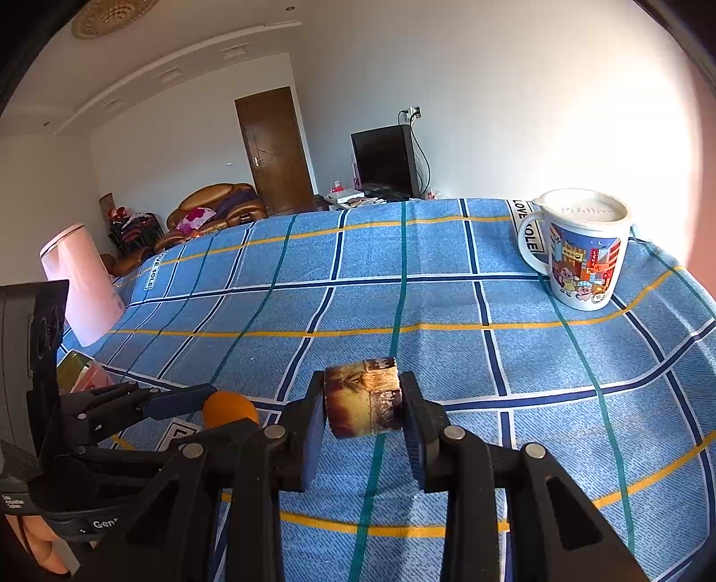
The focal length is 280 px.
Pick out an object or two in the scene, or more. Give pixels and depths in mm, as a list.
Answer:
- brown cylinder [362, 394]: 102 mm
- mug [581, 250]: 169 mm

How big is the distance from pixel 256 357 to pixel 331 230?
0.617 feet

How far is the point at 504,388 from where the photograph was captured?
16.1 centimetres

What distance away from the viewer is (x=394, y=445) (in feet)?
0.478

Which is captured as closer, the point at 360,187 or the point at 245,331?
the point at 245,331

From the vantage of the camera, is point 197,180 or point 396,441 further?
point 197,180

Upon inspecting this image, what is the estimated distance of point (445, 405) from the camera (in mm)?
160

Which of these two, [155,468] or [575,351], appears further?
[575,351]

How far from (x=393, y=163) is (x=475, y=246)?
1446mm

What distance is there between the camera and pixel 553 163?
0.728m

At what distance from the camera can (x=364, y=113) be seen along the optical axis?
185.1 cm

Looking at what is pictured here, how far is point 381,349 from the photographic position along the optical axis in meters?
0.215

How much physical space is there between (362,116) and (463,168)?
1.222 m

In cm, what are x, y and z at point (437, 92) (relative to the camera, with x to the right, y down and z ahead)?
(39.6, -112.5, 106.4)

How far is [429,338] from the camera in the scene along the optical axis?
0.698 ft

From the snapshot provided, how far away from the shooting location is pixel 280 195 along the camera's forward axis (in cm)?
403.9

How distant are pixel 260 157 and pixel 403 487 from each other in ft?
14.868

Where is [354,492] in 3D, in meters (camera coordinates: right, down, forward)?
(-0.004, 0.100, 0.126)
